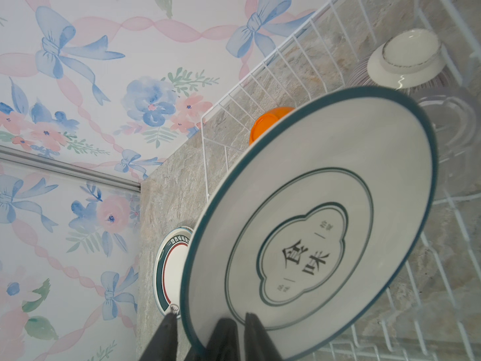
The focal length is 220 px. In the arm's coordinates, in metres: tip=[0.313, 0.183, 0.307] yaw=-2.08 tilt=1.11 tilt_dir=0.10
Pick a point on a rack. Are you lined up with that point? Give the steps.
Rack: at (387, 358)
Going straight down, the gripper lands at: (327, 308)
Error right in the image ≈ -0.009 m, after correcting for the viewing angle (in raw pixels, the point is right of the landing spot)
Error up in the image ≈ -0.059 m
Image right, in the arm's axes = (cos(yaw), sin(yaw)) = (cos(-2.08), sin(-2.08)) = (-0.487, -0.873)
Image up, in the arm's axes = (-sin(yaw), cos(yaw)) = (0.873, -0.487)
Move = error right · image right + error up · image up = -0.009 · (-0.487, -0.873) + (-0.059) · (0.873, -0.487) = (-0.047, 0.037) m
Target = tip + move = (0.313, 0.183) + (-0.047, 0.037) = (0.266, 0.220) m
Length of the move = √((-0.047)² + 0.037²) = 0.060 m
Lined up (within 0.02 m)? 0.060 ≥ 0.02, so no
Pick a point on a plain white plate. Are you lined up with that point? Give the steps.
Plain white plate: at (314, 217)
Going straight down, the gripper lands at: (327, 308)
Error right in the image ≈ 0.026 m, after correcting for the viewing angle (in raw pixels, the point is left of the landing spot)
Error up in the image ≈ 0.050 m
Image right, in the arm's axes = (cos(yaw), sin(yaw)) = (cos(-2.08), sin(-2.08)) = (-0.487, -0.873)
Image up, in the arm's axes = (-sin(yaw), cos(yaw)) = (0.873, -0.487)
Move = error right · image right + error up · image up = 0.026 · (-0.487, -0.873) + 0.050 · (0.873, -0.487) = (0.031, -0.047) m
Target = tip + move = (0.313, 0.183) + (0.031, -0.047) = (0.344, 0.136) m
Length of the move = √(0.031² + (-0.047)²) = 0.056 m
Lined up (within 0.02 m)? 0.056 ≥ 0.02, so no
